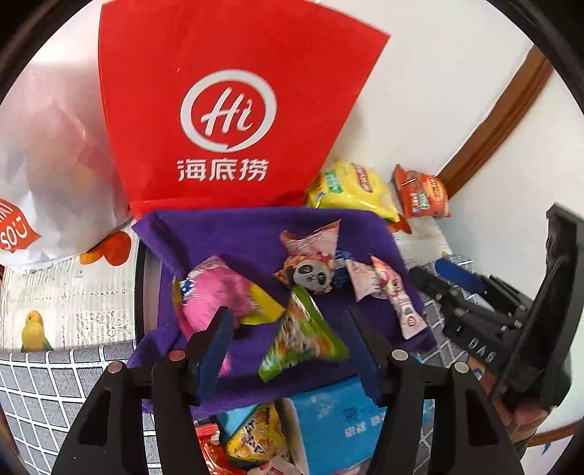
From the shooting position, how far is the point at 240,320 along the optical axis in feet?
0.615

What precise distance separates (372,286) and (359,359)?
7.93 inches

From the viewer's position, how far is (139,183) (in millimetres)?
191

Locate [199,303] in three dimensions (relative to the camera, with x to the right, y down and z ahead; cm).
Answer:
(-7.1, 4.0, 16.8)

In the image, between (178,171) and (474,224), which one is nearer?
(178,171)

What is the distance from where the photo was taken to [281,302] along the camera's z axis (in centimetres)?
25.0

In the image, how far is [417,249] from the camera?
15.05 inches

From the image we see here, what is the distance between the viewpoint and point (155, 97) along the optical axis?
0.123 m

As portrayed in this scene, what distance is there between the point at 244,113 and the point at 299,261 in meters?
0.157

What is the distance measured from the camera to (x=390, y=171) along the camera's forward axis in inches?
17.88

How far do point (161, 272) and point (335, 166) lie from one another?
300 mm

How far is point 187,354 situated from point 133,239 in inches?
9.40

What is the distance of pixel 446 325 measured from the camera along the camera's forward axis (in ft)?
0.362

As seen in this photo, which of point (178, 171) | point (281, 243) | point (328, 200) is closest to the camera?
point (178, 171)

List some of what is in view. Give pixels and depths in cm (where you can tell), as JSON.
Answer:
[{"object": "purple cloth", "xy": [237, 234], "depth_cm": 27.1}, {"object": "green triangular foil snack packet", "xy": [303, 336]}]

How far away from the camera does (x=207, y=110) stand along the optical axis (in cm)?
15.3

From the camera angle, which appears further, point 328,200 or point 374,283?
point 328,200

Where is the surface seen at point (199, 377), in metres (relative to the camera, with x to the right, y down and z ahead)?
(-0.031, 0.043, 0.066)
